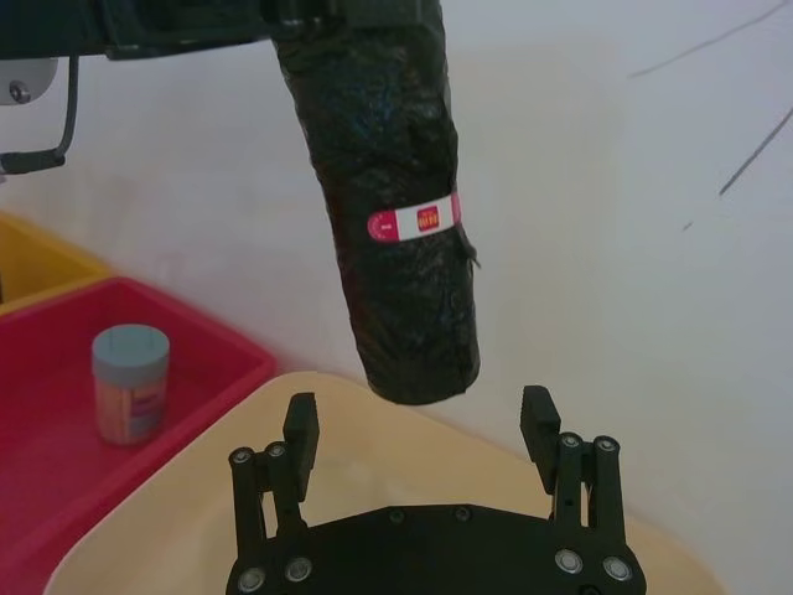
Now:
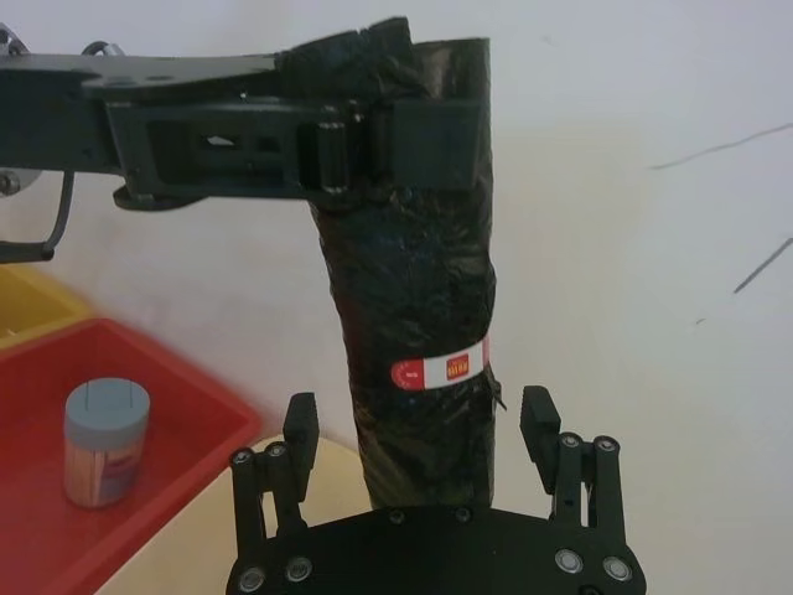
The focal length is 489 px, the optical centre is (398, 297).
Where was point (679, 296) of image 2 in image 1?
[665, 204]
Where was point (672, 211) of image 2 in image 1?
[653, 119]
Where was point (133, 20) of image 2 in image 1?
out of view
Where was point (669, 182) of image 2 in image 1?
[649, 90]
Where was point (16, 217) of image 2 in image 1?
[34, 188]
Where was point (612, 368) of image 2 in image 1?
[605, 281]
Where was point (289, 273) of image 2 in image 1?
[292, 216]
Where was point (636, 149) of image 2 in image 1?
[615, 60]
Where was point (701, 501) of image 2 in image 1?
[697, 405]
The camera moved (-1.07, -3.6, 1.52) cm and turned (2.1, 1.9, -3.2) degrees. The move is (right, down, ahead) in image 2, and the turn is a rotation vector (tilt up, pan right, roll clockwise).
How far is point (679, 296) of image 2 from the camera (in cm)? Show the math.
In image 1: (665, 204)
Lens distortion: small
Corrected for the turn = (665, 204) rotated by (-2.1, -1.9, 3.2) degrees = (647, 238)
Parallax in y = 238 - 296 = -58 px
Pixels from centre = 238 - 297 = -59 px
Depth = (focal length * move down - pixels from centre * move ahead) / parallax = (489 * (-3.6) - (-59) * 1.52) / (-58) = (-1760.4 - (-89.68)) / (-58) = -1670.72 / (-58) = 28.8 cm
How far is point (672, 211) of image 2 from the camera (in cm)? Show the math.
In image 1: (653, 119)
Lens distortion: small
Corrected for the turn = (653, 119) rotated by (-2.1, -1.9, 3.2) degrees = (639, 155)
Parallax in y = 155 - 211 = -56 px
Pixels from centre = 155 - 297 = -142 px
Depth = (focal length * move down - pixels from centre * move ahead) / parallax = (489 * (-3.6) - (-142) * 1.52) / (-56) = (-1760.4 - (-215.84)) / (-56) = -1544.56 / (-56) = 27.6 cm
